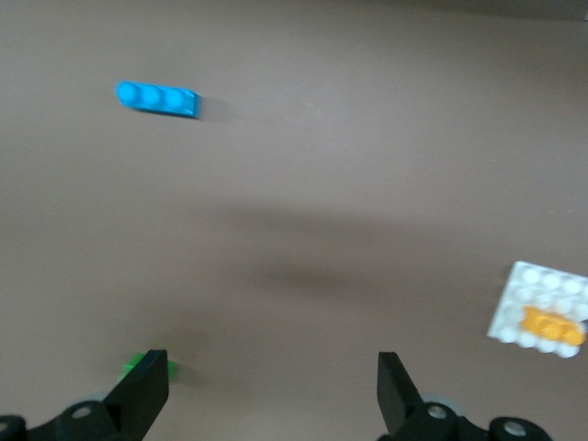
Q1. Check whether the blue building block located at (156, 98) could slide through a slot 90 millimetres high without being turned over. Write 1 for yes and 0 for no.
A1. 1

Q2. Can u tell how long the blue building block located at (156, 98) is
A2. Approximately 101 millimetres.

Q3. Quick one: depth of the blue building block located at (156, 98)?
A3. The depth is 456 millimetres.

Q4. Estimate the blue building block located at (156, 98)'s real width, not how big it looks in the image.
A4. 36 millimetres, roughly.

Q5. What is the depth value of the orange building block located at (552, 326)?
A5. Looks like 517 millimetres.

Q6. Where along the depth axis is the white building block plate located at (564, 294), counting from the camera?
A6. Roughly 526 millimetres from the viewpoint.

